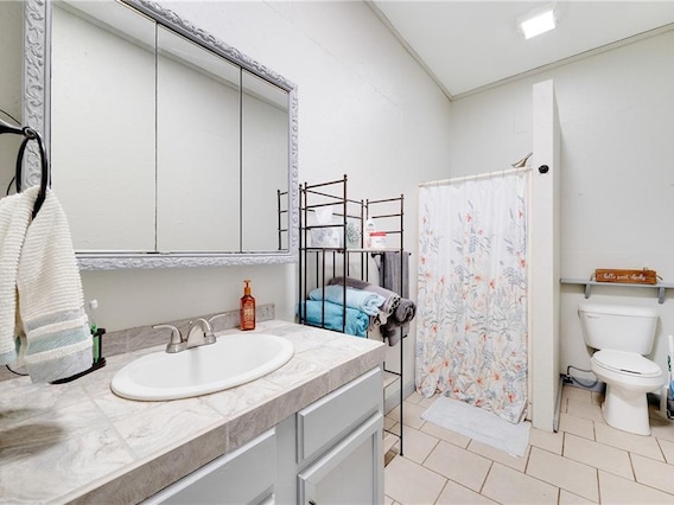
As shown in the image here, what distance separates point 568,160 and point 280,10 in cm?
256

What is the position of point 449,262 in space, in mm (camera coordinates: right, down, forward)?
(851, 76, 2359)

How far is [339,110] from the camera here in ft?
5.88

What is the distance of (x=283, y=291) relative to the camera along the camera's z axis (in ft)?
4.89

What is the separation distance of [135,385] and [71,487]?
0.29m

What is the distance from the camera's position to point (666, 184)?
2.30 meters

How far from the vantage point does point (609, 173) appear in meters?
2.49

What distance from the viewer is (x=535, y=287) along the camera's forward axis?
204cm

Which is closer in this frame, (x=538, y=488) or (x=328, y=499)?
(x=328, y=499)

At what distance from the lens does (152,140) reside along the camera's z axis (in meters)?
1.00

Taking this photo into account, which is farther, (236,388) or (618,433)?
(618,433)

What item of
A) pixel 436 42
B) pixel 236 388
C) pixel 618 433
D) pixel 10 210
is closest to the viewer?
pixel 10 210

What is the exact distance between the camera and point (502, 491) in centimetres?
149

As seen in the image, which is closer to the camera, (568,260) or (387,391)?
(387,391)

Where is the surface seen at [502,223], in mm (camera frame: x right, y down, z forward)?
(1151, -203, 2167)

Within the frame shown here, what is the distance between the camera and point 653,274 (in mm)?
2281

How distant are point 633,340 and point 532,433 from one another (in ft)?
3.39

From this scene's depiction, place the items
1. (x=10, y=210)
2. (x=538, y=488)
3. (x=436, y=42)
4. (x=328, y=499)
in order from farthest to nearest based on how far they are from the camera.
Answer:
1. (x=436, y=42)
2. (x=538, y=488)
3. (x=328, y=499)
4. (x=10, y=210)

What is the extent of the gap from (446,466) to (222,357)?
4.57ft

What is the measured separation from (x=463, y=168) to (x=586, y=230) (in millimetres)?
1180

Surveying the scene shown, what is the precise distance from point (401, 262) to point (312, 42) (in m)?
1.29

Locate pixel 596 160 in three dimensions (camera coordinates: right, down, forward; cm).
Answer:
(210, -75, 254)

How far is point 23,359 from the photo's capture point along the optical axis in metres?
0.50
